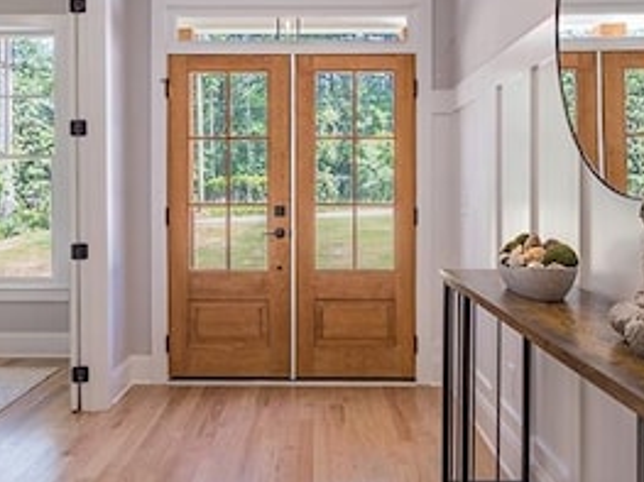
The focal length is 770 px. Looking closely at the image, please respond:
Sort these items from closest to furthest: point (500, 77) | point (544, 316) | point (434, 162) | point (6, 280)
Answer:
point (544, 316) → point (500, 77) → point (434, 162) → point (6, 280)

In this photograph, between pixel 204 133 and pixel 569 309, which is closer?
pixel 569 309

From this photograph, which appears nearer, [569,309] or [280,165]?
[569,309]

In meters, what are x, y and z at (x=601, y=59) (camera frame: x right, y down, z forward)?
(0.73, -0.48, 1.99)

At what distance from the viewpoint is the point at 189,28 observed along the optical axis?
180 inches

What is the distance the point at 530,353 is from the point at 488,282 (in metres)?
0.37

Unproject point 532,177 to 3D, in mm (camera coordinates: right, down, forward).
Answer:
(769, -239, 2820)

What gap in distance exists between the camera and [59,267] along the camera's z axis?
17.6 ft

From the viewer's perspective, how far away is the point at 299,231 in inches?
179

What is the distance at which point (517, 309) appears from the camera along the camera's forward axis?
2.00 meters

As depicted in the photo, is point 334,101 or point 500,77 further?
point 334,101

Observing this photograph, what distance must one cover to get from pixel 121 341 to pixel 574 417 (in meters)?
2.68

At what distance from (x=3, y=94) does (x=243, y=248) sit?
222cm

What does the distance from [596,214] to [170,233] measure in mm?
2863

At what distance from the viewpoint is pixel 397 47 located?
14.6 ft

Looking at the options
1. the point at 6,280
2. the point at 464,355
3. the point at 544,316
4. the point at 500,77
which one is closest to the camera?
the point at 544,316

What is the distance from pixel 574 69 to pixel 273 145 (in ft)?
8.37

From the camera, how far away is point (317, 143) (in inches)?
178

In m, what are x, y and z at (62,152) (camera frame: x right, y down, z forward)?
(-1.82, -0.62, 5.31)

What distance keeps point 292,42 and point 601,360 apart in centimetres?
342

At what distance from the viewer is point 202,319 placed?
4.58m

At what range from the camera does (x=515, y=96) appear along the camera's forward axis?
3.04 metres

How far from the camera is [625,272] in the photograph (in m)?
2.06
